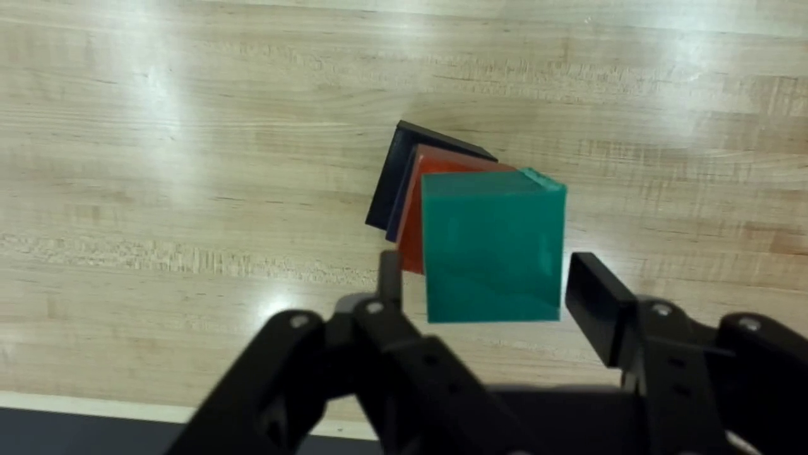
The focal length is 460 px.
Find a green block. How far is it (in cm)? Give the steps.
Location: (492, 210)
Opposite edges: (422, 246), (562, 243)
Span in pixels = √((562 − 422)² + (246 − 243)²) = 140 px
Physical span ≈ 4.8 cm
Distance = focal length × physical span ÷ span in pixels = 460 × 4.8 ÷ 140 = 15.8 cm
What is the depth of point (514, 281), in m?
0.164
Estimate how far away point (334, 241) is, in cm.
37.5
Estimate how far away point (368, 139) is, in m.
0.352
